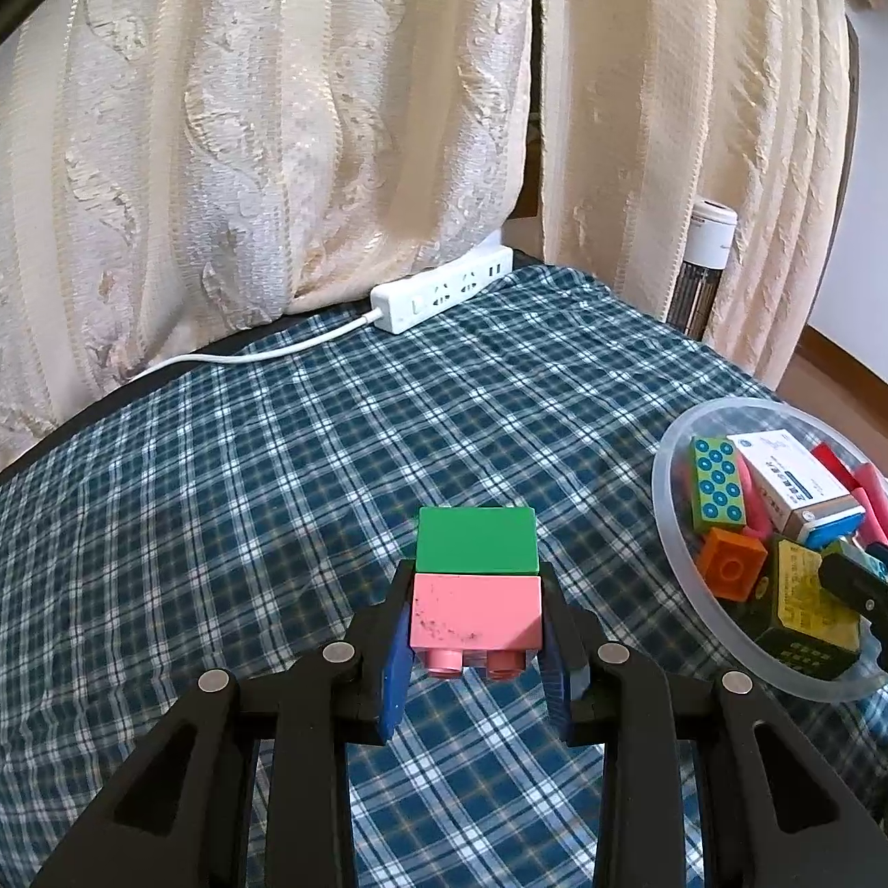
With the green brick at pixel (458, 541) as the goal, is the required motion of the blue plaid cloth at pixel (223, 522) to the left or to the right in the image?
right
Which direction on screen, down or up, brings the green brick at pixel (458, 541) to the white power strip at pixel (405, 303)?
up
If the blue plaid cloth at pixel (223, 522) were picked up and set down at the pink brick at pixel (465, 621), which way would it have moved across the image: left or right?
right
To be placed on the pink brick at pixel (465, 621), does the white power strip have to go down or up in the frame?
down
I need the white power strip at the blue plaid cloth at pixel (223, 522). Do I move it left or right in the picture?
left
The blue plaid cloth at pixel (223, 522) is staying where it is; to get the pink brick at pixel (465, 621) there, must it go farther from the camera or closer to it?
farther
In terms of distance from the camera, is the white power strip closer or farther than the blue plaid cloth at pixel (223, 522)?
farther
